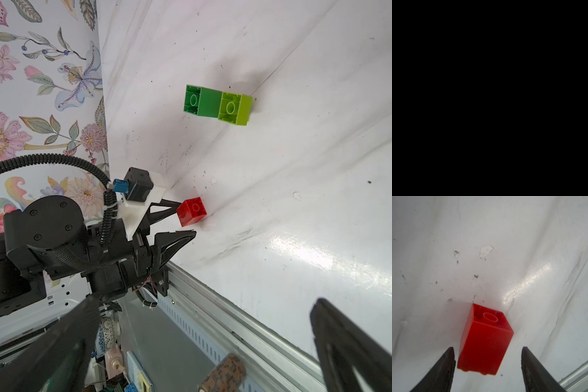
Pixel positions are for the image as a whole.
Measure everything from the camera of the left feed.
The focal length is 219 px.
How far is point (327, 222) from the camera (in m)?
0.228
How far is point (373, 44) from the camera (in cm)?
18.5
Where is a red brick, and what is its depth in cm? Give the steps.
Location: (191, 211)
Endpoints: (178, 216), (204, 206)
Span in pixels = √((204 − 178)² + (216 − 206)²) = 28 px
True span ≈ 4.9 cm
Depth = focal length × true span / span in pixels = 219 × 4.9 / 28 = 38.3 cm
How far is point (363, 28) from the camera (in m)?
0.189
